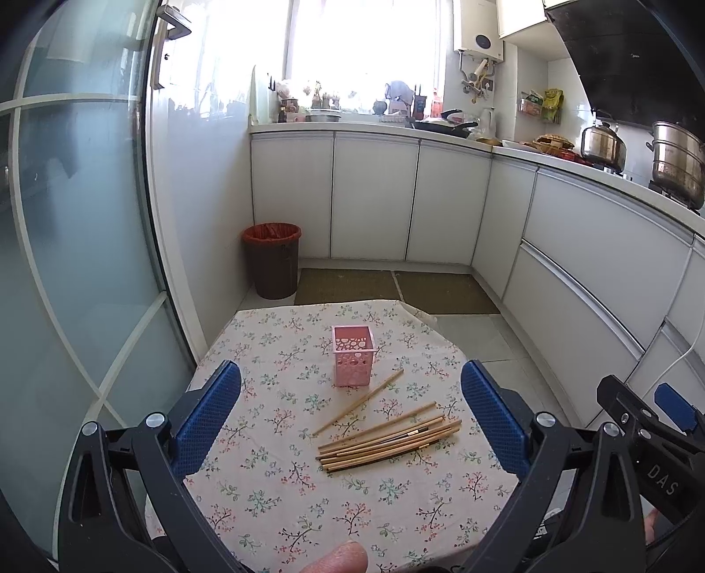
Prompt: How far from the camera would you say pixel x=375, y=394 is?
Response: Around 1.7 ft

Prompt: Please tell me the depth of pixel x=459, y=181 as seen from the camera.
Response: Around 4.0 ft

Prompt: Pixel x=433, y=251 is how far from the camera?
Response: Around 4.7 ft

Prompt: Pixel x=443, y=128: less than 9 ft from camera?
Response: Yes

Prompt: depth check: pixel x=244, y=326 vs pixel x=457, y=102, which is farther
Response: Pixel x=457, y=102

